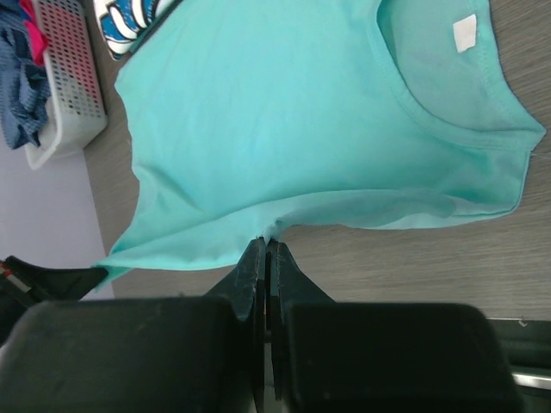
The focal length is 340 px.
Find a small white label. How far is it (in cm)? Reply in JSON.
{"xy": [466, 27], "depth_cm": 25.2}
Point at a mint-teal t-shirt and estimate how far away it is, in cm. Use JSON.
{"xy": [280, 114], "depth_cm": 38.6}
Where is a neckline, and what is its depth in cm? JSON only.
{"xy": [523, 138], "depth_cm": 23.6}
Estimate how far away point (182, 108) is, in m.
0.513
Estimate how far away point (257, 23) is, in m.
0.390
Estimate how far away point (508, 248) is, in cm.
25.7
